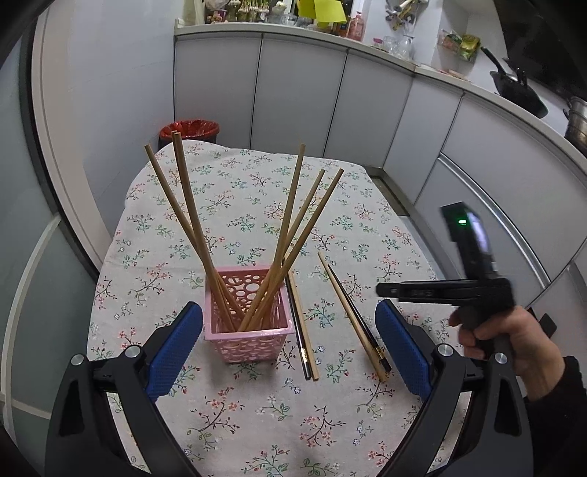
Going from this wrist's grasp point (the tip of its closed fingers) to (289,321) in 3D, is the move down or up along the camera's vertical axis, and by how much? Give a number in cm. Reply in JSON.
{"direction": "down", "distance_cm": 3.4}

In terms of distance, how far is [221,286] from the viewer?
0.686ft

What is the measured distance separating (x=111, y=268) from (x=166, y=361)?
0.321m

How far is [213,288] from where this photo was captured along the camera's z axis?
199 millimetres

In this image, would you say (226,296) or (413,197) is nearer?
(226,296)

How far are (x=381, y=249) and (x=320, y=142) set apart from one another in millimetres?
892

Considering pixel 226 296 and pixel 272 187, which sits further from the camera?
pixel 272 187

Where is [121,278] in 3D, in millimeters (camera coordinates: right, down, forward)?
(-267, 57, 285)

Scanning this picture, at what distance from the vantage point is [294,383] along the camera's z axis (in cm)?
23.5

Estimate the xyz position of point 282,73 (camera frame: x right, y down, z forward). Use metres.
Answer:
(-0.030, -0.776, 0.827)

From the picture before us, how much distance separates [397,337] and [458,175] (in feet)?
3.114

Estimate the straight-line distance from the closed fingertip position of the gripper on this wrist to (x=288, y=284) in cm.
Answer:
20.9

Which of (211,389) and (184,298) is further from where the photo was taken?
(184,298)

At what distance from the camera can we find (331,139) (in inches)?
43.97

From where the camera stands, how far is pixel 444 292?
173 mm

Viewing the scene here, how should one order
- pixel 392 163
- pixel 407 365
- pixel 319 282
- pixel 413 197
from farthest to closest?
pixel 392 163, pixel 413 197, pixel 319 282, pixel 407 365

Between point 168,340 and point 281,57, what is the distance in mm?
1112

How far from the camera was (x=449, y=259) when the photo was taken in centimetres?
79.5

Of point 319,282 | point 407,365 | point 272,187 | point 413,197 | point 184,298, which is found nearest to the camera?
point 407,365

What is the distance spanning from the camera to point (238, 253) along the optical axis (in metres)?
0.365

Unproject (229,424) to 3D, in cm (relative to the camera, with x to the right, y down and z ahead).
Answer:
(-6.7, 20.3, 18.6)

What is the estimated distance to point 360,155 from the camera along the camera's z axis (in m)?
1.207

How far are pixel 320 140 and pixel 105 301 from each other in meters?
1.162

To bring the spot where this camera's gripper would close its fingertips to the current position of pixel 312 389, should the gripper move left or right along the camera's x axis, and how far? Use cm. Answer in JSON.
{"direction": "right", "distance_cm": 2.8}

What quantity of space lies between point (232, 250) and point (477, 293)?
345 mm

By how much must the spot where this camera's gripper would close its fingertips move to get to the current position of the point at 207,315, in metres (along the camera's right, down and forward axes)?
(-0.071, 0.029, 0.052)

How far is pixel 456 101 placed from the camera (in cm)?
62.3
